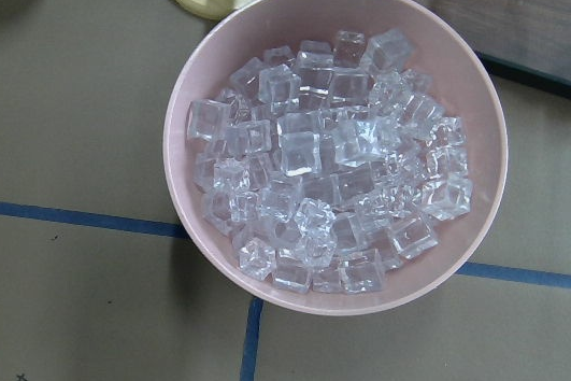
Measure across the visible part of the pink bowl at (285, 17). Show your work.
Real span ≈ 20.5 cm
Edge pixels: (163, 151), (507, 151)
Span in pixels = 507 - 163 = 344 px
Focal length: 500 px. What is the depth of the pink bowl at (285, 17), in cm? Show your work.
Depth = focal length · real span / span in pixels = 500 · 20.5 / 344 = 29.8 cm
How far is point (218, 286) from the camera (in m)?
0.376
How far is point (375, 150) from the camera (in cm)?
32.0
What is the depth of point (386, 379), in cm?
36.9
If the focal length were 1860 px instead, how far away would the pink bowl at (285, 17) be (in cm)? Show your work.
Depth = focal length · real span / span in pixels = 1860 · 20.5 / 344 = 110.8 cm
